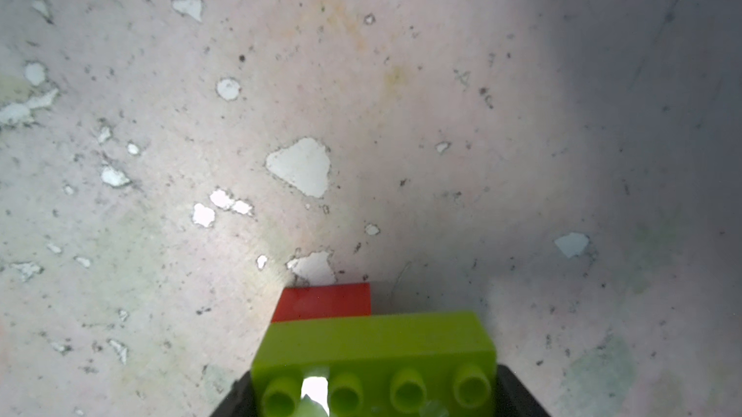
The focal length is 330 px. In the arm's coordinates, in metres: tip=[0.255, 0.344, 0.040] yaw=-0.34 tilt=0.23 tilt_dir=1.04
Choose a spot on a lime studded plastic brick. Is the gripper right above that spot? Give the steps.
Lime studded plastic brick: pixel (373, 392)
Spot straight below the gripper: (369, 380)
Offset right in the image ~ 0.000 m
Offset up in the image ~ 0.008 m (measured in the arm's xy plane; from this camera angle, the point appears below the landing spot)
Image right, in the arm's axes = (cos(yaw), sin(yaw)) = (cos(-0.34), sin(-0.34)) = (0.943, -0.333)
Image up, in the arm's axes = (-sin(yaw), cos(yaw)) = (0.333, 0.943)
Move = offset right * image right + offset up * image up = 0.000 * (0.943, -0.333) + 0.008 * (0.333, 0.943) = (0.003, 0.008) m
Goal = tip + move = (0.255, 0.344) + (0.003, 0.008) = (0.258, 0.352) m
Length of the move = sqrt(0.003**2 + 0.008**2) = 0.009 m
Lined up (within 0.02 m)? 0.009 < 0.02, so yes
